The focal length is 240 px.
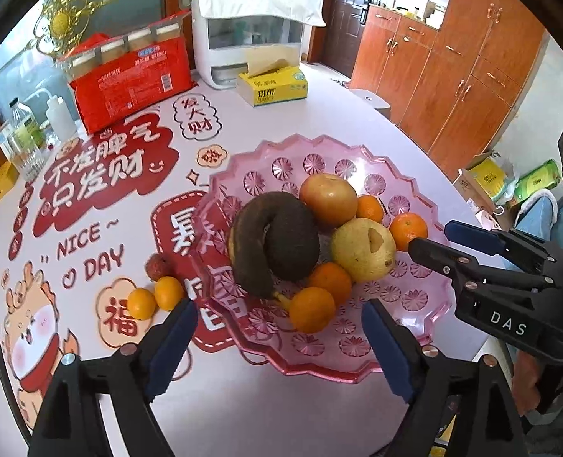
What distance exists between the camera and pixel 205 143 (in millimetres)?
372

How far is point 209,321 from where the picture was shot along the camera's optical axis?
22.3 cm

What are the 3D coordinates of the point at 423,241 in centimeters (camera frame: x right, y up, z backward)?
(9.7, -0.8, -14.0)

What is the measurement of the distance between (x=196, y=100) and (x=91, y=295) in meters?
0.453

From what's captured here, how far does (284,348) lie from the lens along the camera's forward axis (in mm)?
163

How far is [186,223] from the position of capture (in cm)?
28.5

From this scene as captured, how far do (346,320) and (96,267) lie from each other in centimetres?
31.1

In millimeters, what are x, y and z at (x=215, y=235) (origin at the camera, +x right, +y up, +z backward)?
(-62, -7, -218)

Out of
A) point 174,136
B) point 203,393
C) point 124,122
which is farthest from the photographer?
point 124,122

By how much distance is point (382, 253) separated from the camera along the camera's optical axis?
218 millimetres

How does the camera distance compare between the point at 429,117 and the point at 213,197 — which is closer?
the point at 213,197

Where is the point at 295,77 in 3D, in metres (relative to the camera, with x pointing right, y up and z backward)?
(0.033, 0.327, -0.436)

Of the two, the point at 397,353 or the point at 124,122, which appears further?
the point at 124,122

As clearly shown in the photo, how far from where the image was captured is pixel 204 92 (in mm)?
482

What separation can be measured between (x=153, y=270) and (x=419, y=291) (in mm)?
285

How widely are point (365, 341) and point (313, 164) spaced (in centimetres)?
21.8

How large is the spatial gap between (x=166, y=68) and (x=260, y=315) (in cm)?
54.8

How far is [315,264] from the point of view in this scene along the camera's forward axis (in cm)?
23.2

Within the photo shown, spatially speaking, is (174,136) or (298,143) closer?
(298,143)

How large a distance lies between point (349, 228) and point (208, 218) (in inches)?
5.47

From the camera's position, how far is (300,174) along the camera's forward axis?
296mm

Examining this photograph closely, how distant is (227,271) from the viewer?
0.682 ft

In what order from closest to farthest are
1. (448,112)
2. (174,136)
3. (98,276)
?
1. (98,276)
2. (174,136)
3. (448,112)
